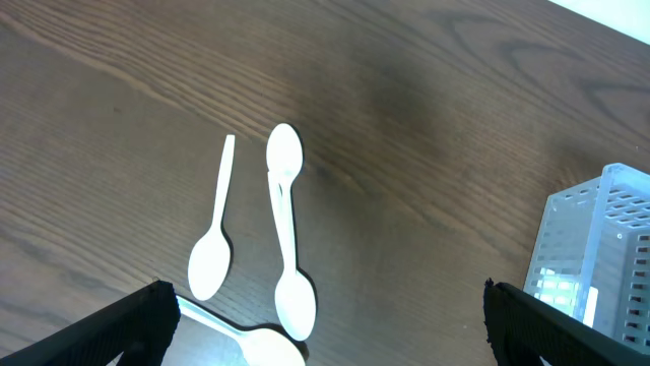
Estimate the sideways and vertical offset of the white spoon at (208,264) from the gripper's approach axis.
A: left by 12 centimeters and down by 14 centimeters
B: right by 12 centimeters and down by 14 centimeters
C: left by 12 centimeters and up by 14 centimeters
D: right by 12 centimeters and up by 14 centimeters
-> A
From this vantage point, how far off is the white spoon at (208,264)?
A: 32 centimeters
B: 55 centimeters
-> A
